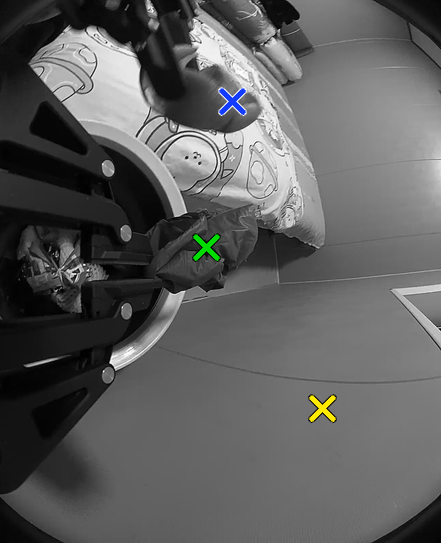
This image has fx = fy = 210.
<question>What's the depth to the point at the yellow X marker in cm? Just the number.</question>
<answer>12.5</answer>
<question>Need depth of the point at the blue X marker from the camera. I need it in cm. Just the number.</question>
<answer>8.5</answer>
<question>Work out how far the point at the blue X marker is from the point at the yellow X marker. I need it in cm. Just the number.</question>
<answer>21.8</answer>
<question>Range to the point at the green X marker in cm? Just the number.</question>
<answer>12.0</answer>
